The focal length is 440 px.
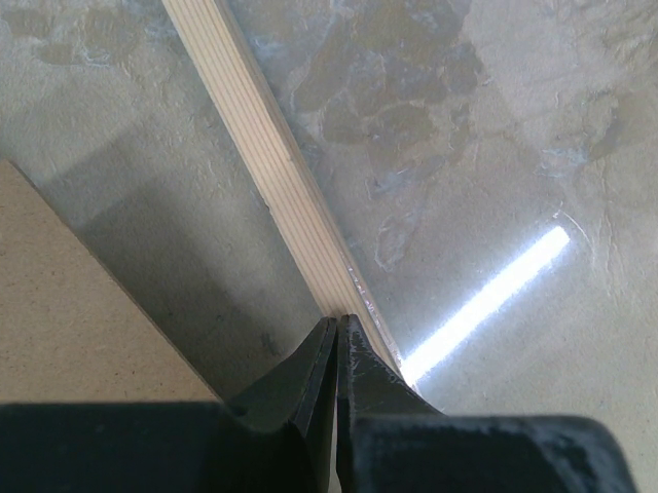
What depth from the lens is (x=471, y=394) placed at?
178 millimetres

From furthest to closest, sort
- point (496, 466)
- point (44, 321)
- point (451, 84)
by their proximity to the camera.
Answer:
point (451, 84) > point (44, 321) > point (496, 466)

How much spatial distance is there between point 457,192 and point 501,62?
0.177 ft

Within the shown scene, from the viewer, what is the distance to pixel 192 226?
16.4 centimetres

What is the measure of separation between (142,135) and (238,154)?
3.3cm

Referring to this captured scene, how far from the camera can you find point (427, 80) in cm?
16.6

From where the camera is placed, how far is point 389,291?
0.563 feet

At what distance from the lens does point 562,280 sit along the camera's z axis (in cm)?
17.7

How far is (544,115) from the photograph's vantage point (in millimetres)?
171

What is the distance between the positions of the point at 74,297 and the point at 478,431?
114 millimetres

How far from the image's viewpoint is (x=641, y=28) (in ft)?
0.562

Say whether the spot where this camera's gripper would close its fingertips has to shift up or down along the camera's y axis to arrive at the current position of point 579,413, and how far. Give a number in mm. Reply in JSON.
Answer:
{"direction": "down", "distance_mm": 47}

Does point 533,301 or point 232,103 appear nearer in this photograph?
point 232,103

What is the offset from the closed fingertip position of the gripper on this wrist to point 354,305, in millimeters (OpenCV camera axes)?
(5, -6, 5)

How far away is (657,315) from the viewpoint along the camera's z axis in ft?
0.599

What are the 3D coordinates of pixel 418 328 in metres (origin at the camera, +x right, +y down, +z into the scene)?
(0.036, 0.033, 0.174)

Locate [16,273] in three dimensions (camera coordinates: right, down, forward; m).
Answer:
(-0.076, 0.007, 0.114)

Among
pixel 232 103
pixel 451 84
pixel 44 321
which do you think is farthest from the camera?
pixel 451 84

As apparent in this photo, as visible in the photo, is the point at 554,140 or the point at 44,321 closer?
the point at 44,321

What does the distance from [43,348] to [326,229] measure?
3.37 inches

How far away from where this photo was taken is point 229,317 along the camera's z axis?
167 mm

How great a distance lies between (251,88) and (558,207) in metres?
0.128

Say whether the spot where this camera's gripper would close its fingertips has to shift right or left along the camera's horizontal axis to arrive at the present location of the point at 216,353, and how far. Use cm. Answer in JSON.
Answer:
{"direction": "left", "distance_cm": 4.6}

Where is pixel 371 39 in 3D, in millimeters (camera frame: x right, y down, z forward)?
(16, -77, 163)

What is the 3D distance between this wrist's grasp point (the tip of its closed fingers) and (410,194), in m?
0.058

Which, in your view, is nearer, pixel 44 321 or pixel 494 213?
pixel 44 321

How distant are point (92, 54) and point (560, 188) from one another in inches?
7.13
